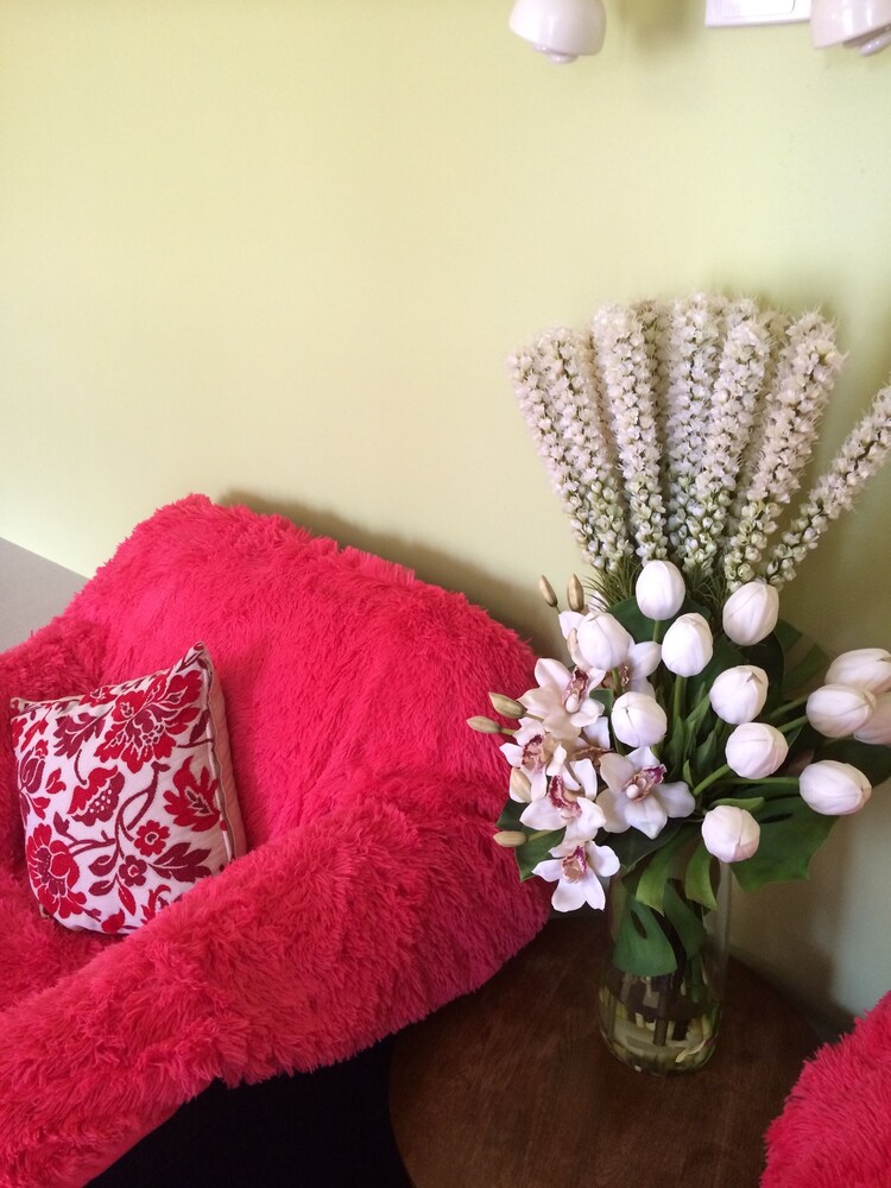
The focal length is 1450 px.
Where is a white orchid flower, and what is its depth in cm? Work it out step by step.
Pixel: (640, 794)
Opposite edges: (600, 769), (684, 816)
Span in the image = √((684 - 600)² + (816 - 769)²) = 96 px
Real span ≈ 10.8 cm
Depth = focal length × real span / span in the image = 1450 × 10.8 / 96 = 163.1 cm
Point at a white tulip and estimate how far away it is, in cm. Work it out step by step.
Pixel: (834, 788)
Opposite edges: (798, 779), (870, 795)
Span in the image = √((870 - 798)² + (795 - 779)²) = 74 px
Real span ≈ 7.9 cm
Depth = focal length × real span / span in the image = 1450 × 7.9 / 74 = 154.8 cm
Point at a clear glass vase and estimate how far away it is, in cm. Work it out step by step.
Pixel: (673, 994)
Opposite edges: (653, 1070), (675, 883)
Span in the image = √((675 - 653)² + (1070 - 883)²) = 188 px
Real span ≈ 23.6 cm
Depth = focal length × real span / span in the image = 1450 × 23.6 / 188 = 182.0 cm
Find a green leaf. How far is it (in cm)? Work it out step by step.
Pixel: (783, 842)
Opposite edges: (746, 890), (809, 808)
Span in the image = √((809 - 746)² + (890 - 808)²) = 103 px
Real span ≈ 11.8 cm
Depth = focal length × real span / span in the image = 1450 × 11.8 / 103 = 166.1 cm
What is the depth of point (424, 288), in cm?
215.8
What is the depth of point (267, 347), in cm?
249.1
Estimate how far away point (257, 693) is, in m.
2.233
